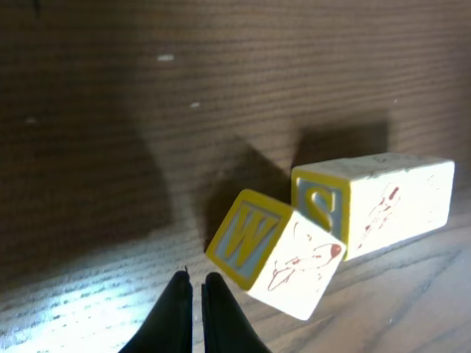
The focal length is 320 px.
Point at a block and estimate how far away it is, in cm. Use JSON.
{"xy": [276, 253], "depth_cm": 9.7}
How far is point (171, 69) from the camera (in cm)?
10.5
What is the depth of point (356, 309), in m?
0.172
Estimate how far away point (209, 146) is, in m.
0.115
